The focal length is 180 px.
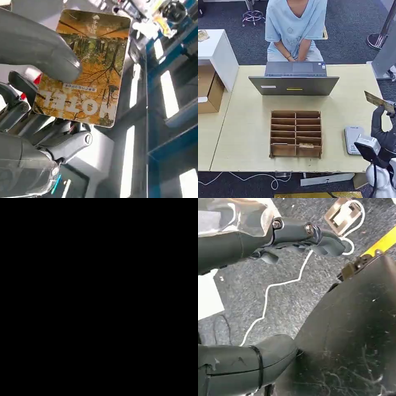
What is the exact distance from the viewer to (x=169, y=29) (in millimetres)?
1956

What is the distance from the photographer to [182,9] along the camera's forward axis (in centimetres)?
198.1

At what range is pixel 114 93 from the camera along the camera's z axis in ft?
0.387

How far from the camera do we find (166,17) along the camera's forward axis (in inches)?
78.79
